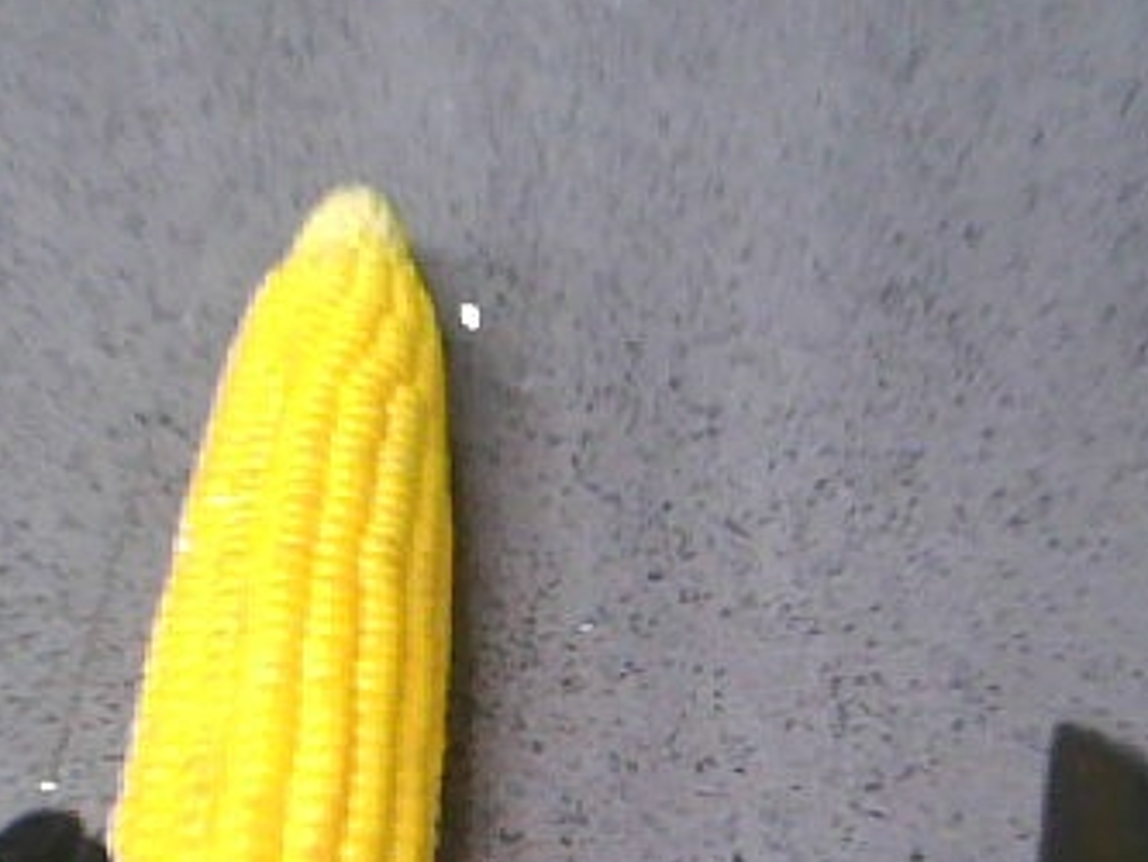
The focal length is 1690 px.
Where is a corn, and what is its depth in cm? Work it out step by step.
Location: (284, 746)
Endpoints: (153, 628), (445, 650)
Span in the image = √((445 − 153)² + (650 − 628)²) = 293 px
Real span ≈ 4.9 cm
Distance = focal length × real span ÷ span in the image = 1690 × 4.9 ÷ 293 = 28.3 cm
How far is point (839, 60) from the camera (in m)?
0.422
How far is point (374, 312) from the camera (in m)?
0.323
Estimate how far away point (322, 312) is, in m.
0.320
